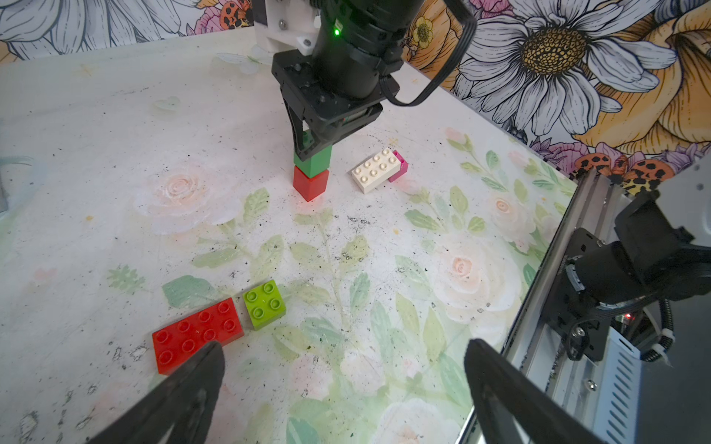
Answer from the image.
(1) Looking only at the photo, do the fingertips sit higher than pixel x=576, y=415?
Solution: yes
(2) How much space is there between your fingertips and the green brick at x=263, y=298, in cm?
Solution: 16.0
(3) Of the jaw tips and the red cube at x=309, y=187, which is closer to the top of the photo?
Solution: the red cube at x=309, y=187
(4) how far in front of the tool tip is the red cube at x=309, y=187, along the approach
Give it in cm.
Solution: 22.5
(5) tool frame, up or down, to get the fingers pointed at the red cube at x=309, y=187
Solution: down
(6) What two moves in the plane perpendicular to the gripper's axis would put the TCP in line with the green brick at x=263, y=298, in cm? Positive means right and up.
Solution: -7.9, -8.2
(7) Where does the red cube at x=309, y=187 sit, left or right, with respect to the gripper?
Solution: left
